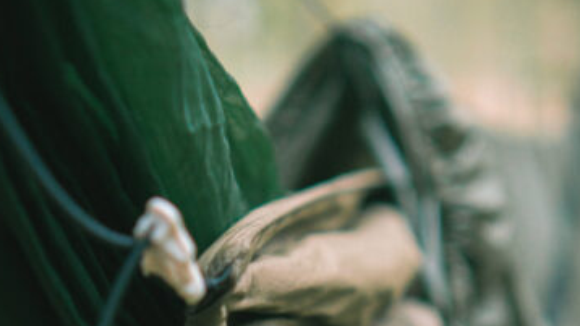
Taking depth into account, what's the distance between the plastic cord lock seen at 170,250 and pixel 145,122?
It's about 6.9cm.
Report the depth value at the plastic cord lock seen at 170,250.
About 49.1cm.
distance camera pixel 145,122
About 53.3cm from the camera.
